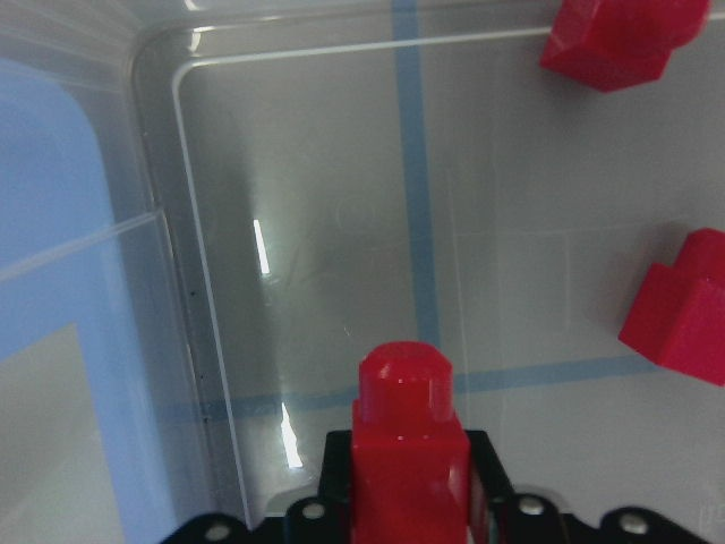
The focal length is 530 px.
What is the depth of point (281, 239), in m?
0.223
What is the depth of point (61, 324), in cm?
15.5
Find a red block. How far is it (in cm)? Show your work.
Position in the image: (411, 447)
Endpoints: (352, 443), (468, 443)
Apparent span = 468 − 352 = 116 px
Real span ≈ 3.0 cm
Distance = focal length × real span ÷ apparent span = 530 × 3.0 ÷ 116 = 13.7 cm
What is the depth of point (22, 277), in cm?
14.2
